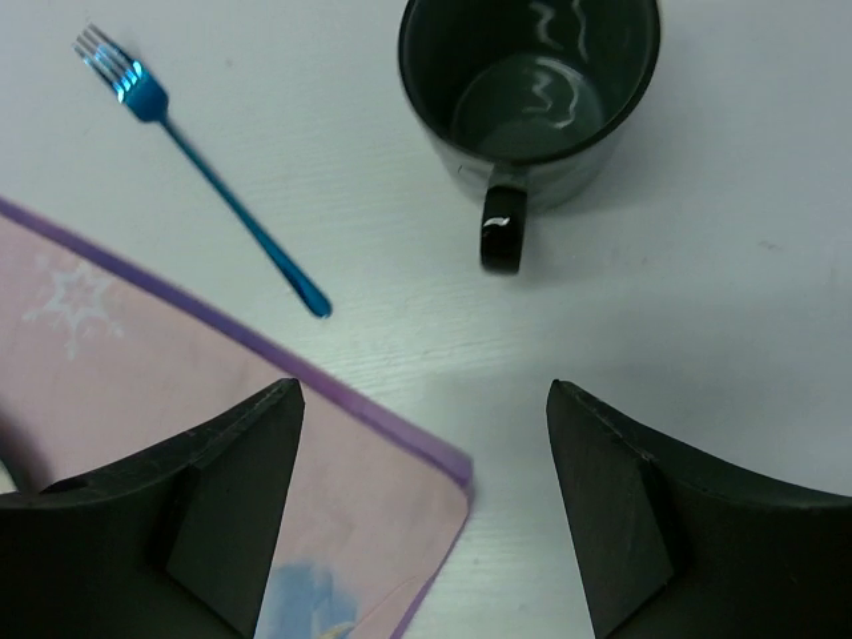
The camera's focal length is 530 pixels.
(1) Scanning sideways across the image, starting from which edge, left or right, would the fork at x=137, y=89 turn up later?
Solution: Right.
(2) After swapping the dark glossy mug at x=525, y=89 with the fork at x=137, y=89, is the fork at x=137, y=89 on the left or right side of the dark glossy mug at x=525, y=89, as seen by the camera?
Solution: Right.
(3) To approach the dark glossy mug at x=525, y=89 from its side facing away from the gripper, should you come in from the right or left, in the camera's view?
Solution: Right.
